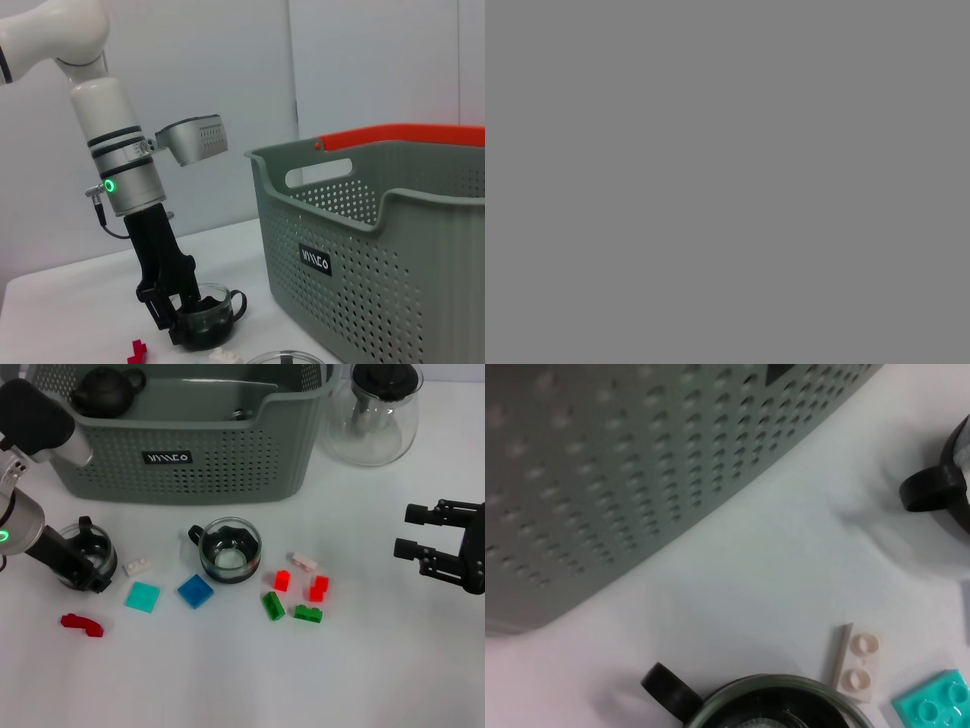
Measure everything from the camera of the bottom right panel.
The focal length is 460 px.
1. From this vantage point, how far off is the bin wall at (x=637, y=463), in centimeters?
Maybe 12.8 centimeters.
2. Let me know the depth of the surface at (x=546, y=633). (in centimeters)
Estimated at 21.0 centimeters.
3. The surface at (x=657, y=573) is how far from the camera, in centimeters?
Estimated at 22.1 centimeters.
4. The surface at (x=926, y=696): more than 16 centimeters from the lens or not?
Yes.
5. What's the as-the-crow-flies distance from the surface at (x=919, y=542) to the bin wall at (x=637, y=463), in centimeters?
I get 16.2 centimeters.
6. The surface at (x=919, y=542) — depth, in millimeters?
Close to 233 millimeters.
